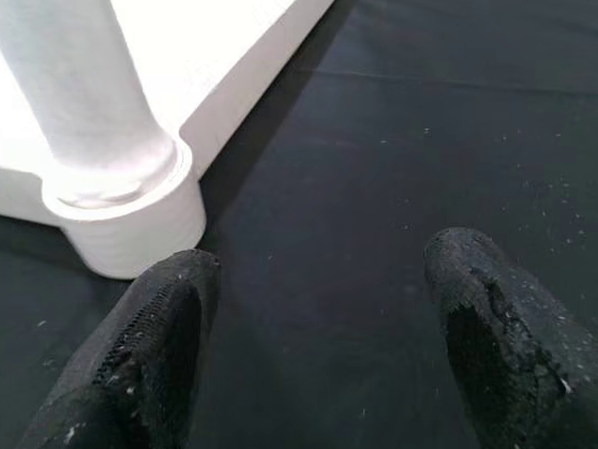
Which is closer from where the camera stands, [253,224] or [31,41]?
[31,41]

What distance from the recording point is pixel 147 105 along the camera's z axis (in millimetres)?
158

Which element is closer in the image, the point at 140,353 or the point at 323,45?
the point at 140,353

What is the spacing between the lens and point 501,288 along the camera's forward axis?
2.82 inches

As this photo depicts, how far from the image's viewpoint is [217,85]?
0.220 meters

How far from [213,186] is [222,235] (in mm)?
35

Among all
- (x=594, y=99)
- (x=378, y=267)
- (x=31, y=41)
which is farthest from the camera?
(x=594, y=99)

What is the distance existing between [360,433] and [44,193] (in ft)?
0.465

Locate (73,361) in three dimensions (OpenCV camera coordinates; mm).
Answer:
(-33, 20, 62)

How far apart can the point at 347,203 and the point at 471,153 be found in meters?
0.083

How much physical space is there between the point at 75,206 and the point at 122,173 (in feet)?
0.071

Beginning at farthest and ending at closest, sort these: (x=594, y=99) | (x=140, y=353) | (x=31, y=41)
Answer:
(x=594, y=99) → (x=31, y=41) → (x=140, y=353)

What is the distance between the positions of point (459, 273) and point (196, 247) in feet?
0.459

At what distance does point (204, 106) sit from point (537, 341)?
18.2 cm

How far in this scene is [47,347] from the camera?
164 mm

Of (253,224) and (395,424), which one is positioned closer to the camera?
(395,424)

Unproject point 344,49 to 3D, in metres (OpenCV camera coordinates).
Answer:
(0.036, -0.140, 0.341)

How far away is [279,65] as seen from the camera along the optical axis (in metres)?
0.289

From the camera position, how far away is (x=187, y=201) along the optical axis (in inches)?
6.90

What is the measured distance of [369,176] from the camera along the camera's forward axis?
0.232m

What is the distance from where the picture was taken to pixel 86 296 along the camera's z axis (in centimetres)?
17.9

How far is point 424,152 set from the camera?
246 mm

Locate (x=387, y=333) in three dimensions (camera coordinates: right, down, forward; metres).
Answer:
(0.033, 0.041, 0.166)
